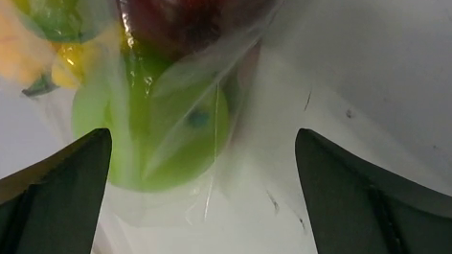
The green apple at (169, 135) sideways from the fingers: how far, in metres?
0.016 to the left
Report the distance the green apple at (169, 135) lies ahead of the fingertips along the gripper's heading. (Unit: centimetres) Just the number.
1.6
